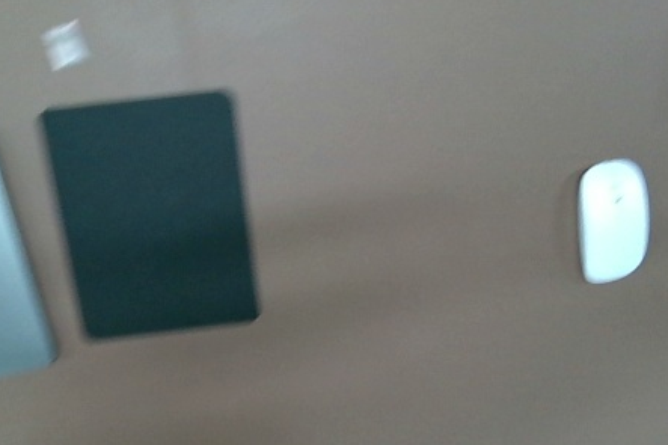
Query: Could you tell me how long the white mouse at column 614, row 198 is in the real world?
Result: 112 millimetres
